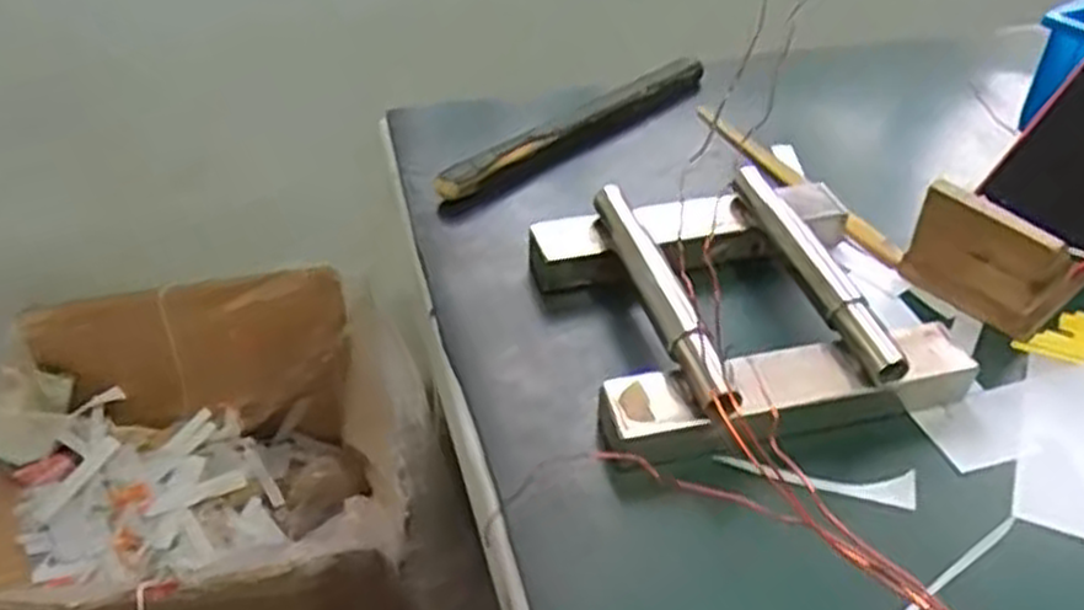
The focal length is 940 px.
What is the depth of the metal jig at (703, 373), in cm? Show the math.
Edge pixels: (604, 422), (977, 367)
Real size ~ 21.3 cm
Apparent size = sqrt((977 - 604)**2 + (422 - 367)**2) = 377 px
Depth = focal length * real size / apparent size = 940 * 21.3 / 377 = 53.1 cm
